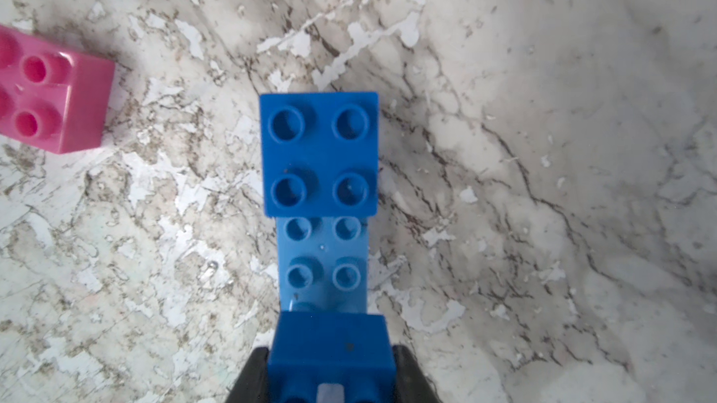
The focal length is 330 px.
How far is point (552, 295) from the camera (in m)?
0.137
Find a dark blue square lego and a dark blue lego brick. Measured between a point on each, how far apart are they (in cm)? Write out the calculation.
Dark blue square lego: at (330, 363), depth ~ 7.4 cm
Dark blue lego brick: at (317, 128), depth ~ 8.5 cm
Gap across the image ~ 5.1 cm
Depth gap = 8.5 - 7.4 = 1.1 cm
Straight-line distance = sqrt(gap across the image**2 + depth gap**2) = sqrt(5.1**2 + 1.1**2) = 5.2 cm
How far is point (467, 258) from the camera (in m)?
0.135
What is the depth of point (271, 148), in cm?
8.6
